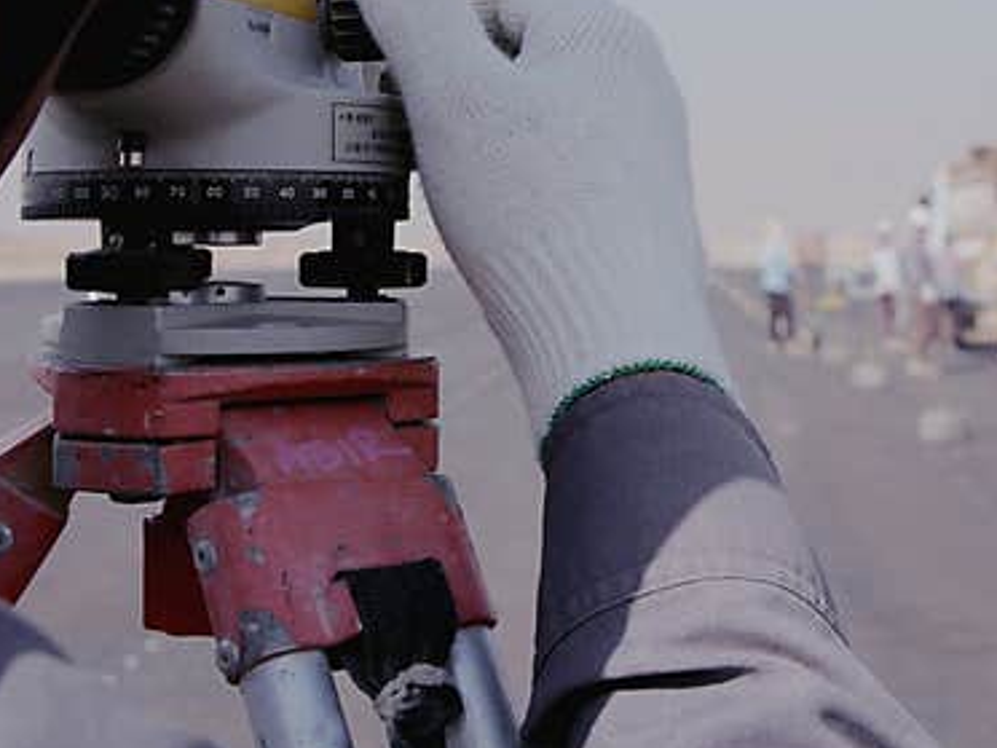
Operator: How far would I have to move to get from the white work glove @ x=548, y=167 to the green elastic wristband @ x=615, y=376 in a straight line?
(a) 4.6 inches
(b) 2.7 inches
(c) 8.0 inches
Robot: a
